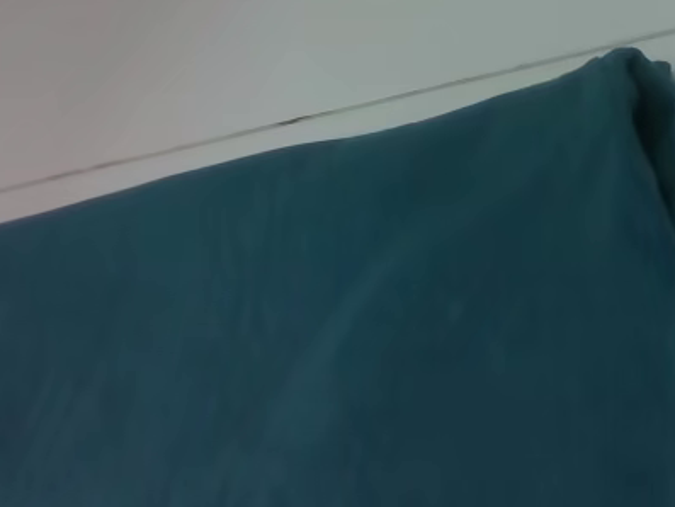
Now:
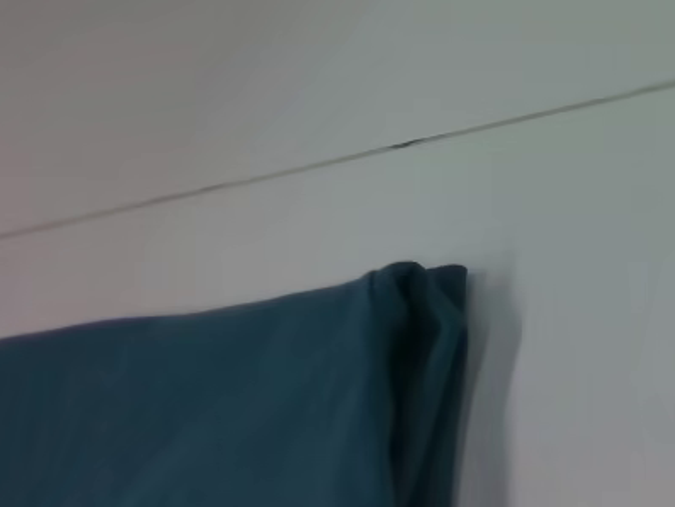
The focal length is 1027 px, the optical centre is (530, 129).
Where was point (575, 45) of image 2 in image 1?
[454, 26]
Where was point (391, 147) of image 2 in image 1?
[278, 124]
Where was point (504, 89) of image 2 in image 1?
[386, 68]
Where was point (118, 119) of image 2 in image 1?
[14, 99]
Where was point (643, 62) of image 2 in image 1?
[515, 42]
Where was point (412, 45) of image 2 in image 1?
[302, 25]
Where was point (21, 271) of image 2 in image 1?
out of view
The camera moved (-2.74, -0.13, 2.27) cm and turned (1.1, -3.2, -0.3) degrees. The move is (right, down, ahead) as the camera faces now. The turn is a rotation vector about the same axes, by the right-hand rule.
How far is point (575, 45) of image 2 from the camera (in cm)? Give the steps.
Same point in image 1: (454, 26)
Lens distortion: small
With the camera's turn undone = (454, 26) rotated by (-1.1, 3.2, 0.3) degrees = (512, 46)
Parallax in x = 512 - 575 = -63 px
Pixels from centre = 512 - 530 = -18 px
Depth = (focal length · move right - pixels from centre · move ahead) / parallax = (1027 · (-2.74) - (-18) · 2.27) / (-63) = (-2813.98 - (-40.86)) / (-63) = -2773.12 / (-63) = 44.0 cm
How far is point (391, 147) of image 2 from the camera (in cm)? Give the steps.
Same point in image 1: (278, 124)
Lens distortion: small
With the camera's turn undone = (278, 124) rotated by (-1.1, 3.2, 0.3) degrees = (338, 143)
Parallax in x = 338 - 391 = -53 px
Pixels from centre = 338 - 530 = -192 px
Depth = (focal length · move right - pixels from centre · move ahead) / parallax = (1027 · (-2.74) - (-192) · 2.27) / (-53) = (-2813.98 - (-435.84)) / (-53) = -2378.14 / (-53) = 44.9 cm
